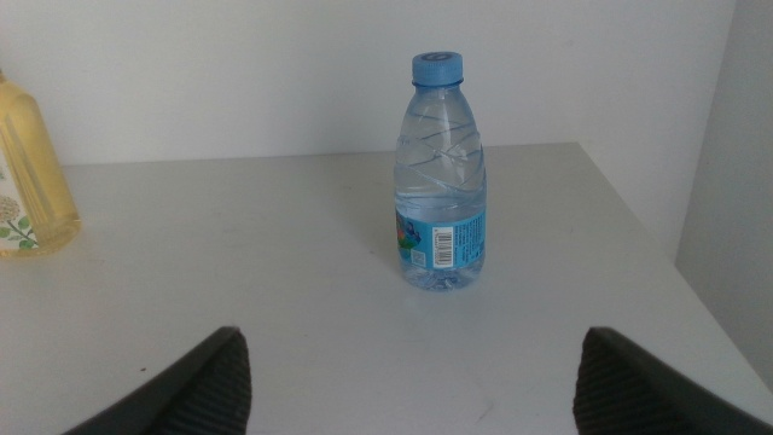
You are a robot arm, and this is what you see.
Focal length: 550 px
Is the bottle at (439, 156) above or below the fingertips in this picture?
Above.
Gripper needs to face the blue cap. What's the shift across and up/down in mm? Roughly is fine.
22 mm to the right and 42 mm up.
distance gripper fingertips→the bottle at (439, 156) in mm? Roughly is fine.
About 246 mm.
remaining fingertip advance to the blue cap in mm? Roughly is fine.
About 235 mm.
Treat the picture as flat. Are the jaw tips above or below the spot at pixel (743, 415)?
Above.
